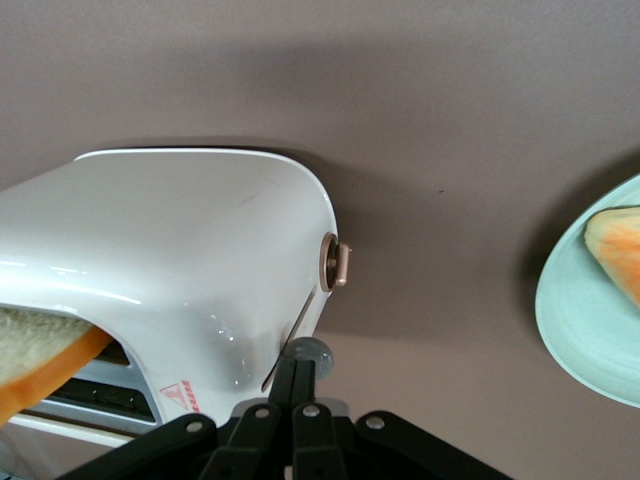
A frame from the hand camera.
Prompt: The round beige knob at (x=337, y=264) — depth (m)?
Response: I'd say 0.258 meters.

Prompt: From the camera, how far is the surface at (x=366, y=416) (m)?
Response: That's 0.108 meters.

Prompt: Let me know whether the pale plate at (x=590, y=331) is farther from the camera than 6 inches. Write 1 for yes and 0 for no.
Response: 1

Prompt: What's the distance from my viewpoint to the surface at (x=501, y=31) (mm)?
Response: Depth: 209 millimeters.

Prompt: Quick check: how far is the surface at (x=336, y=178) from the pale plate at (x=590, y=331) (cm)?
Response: About 21.4 centimeters, straight-line.

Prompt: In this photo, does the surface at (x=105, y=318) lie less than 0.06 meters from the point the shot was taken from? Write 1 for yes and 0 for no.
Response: 0

